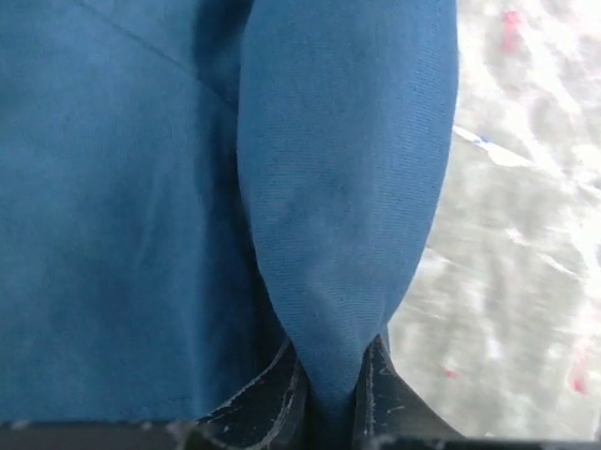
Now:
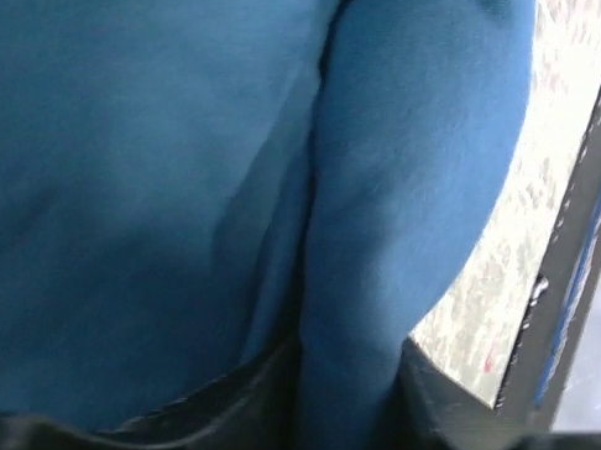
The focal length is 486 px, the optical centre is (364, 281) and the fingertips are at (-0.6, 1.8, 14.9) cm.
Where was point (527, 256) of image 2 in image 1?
out of view
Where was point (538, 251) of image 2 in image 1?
out of view
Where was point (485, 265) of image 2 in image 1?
[538, 278]
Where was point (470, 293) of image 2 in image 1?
[521, 311]
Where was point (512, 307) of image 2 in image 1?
out of view
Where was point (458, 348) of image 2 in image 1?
[518, 370]
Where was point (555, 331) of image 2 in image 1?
out of view
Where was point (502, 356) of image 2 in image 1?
[600, 371]
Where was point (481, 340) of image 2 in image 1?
[558, 358]
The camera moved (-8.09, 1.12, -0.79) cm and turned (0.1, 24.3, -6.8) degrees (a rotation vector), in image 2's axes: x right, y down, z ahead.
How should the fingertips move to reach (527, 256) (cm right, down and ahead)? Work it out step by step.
In image 1: out of view, so can't triangulate
Depth ≈ 29.0 cm
Right of the camera = (x − centre x) × depth ÷ focal length = (527 − 364) × 29.0 ÷ 486 = 9.7 cm
Down from the camera = (y − centre y) × depth ÷ focal length = (256 − 281) × 29.0 ÷ 486 = -1.5 cm
Offset = (right, down, depth) − fingertips = (9.7, -1.5, 29.0) − (-0.6, 1.8, 14.9) = (10.3, -3.3, 14.1) cm
If I closed now, would that point be between the fingertips? no
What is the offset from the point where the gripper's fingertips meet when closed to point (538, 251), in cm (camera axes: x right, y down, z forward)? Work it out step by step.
In image 1: out of view, so can't triangulate
Depth ≈ 30.3 cm
Right of the camera = (x − centre x) × depth ÷ focal length = (538 − 364) × 30.3 ÷ 486 = 10.8 cm
Down from the camera = (y − centre y) × depth ÷ focal length = (251 − 281) × 30.3 ÷ 486 = -1.9 cm
Offset = (right, down, depth) − fingertips = (10.8, -1.9, 30.3) − (-0.6, 1.8, 14.9) = (11.4, -3.7, 15.4) cm
If I closed now, would that point be between the fingertips? no
